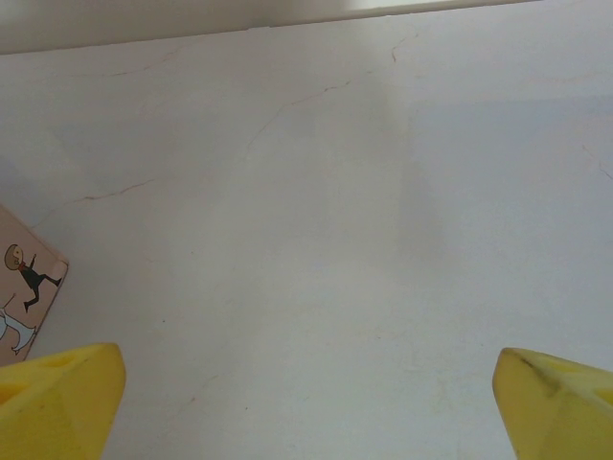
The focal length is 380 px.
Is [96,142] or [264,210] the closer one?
[264,210]

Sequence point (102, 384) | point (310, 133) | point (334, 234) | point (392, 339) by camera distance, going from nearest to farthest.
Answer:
point (102, 384)
point (392, 339)
point (334, 234)
point (310, 133)

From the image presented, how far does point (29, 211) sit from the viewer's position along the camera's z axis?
9.93 inches

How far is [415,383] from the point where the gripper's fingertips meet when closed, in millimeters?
76

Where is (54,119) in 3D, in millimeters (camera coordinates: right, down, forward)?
(-218, -96, 326)

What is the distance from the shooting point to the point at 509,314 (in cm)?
16.1

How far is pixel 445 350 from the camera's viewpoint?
15.6 cm

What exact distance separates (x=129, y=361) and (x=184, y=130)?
176 mm

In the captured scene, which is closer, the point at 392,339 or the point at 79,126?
the point at 392,339

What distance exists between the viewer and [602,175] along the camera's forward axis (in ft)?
0.658

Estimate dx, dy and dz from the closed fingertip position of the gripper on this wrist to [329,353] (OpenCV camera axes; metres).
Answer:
(0.010, 0.020, 0.069)

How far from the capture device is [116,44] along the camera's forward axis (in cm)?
40.9

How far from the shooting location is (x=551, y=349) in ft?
0.493

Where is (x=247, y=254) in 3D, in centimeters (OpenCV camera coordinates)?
(-3.0, 1.4, 20.2)

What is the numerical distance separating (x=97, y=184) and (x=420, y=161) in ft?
0.713

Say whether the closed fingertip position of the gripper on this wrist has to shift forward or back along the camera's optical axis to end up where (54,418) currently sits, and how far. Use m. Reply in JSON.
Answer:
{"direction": "back", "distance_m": 0.024}

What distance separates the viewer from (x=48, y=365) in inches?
3.06

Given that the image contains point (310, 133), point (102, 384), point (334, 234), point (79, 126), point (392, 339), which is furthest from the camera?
point (79, 126)

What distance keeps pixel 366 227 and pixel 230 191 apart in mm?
89

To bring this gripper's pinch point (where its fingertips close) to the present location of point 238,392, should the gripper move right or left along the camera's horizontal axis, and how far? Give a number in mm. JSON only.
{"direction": "left", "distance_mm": 29}

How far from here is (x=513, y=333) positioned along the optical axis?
0.156 meters

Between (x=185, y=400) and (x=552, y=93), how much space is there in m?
0.287

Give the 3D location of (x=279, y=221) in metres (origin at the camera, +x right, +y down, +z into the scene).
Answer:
(-0.014, -0.004, 0.213)

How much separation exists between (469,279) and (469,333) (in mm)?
27

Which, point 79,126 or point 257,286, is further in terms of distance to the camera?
point 79,126

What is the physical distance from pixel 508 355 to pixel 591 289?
0.108m

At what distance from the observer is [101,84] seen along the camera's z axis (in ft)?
1.159
